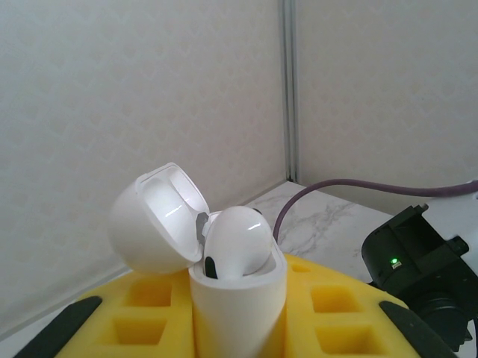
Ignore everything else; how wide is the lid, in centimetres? 2.6 cm
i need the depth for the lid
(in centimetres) 6.2 cm
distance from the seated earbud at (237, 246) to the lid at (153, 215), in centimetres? 2.0 cm
